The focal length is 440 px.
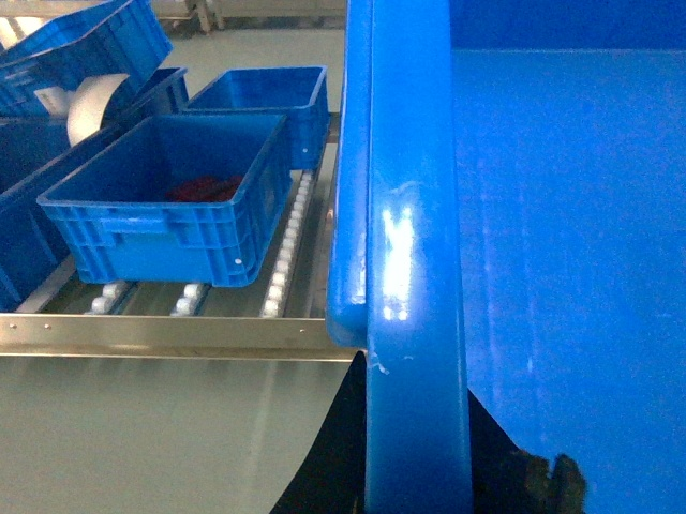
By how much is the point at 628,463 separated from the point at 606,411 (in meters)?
0.024

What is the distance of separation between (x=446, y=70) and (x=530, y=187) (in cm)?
19.6

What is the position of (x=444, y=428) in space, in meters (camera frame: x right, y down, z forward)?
(0.013, 0.024, 0.064)

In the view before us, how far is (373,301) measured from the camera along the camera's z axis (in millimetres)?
71

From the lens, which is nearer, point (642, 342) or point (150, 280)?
point (642, 342)

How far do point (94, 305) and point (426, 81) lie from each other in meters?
0.798

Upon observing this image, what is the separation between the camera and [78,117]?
0.934 metres

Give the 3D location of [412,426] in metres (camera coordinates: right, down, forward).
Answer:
(0.009, 0.024, 0.065)

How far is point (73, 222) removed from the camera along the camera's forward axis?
68.1 cm

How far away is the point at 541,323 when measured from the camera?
0.231 metres

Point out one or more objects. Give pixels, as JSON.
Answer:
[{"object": "blue box", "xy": [172, 203]}]

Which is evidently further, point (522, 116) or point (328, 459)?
point (522, 116)

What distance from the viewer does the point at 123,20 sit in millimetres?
1087

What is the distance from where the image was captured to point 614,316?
0.231 m

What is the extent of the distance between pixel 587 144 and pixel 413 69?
0.745 ft

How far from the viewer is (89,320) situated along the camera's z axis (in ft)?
2.232

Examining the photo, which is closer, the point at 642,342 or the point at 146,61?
the point at 642,342

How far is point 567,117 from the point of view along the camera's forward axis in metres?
0.269
